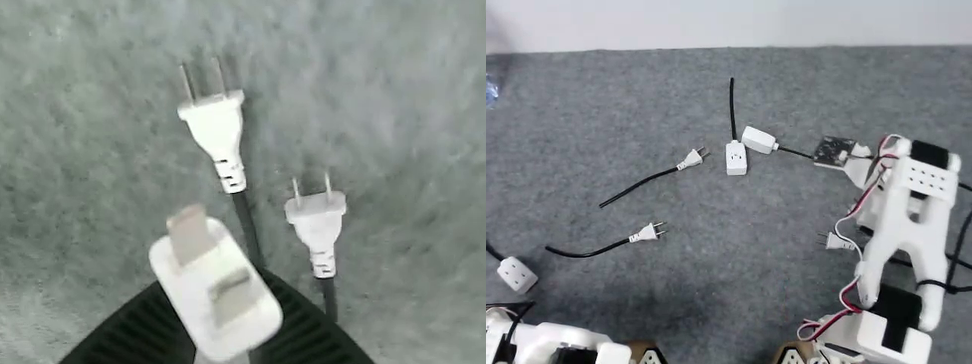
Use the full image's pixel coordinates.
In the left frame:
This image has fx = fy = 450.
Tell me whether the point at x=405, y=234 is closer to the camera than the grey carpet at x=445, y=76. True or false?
False.
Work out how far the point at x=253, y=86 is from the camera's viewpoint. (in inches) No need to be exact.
Approx. 7in.
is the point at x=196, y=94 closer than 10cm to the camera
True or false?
False.
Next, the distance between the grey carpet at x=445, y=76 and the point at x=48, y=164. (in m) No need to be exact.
Approx. 0.16m.
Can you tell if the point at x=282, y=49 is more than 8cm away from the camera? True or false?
True.
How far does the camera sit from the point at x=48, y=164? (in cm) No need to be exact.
Approx. 19cm.
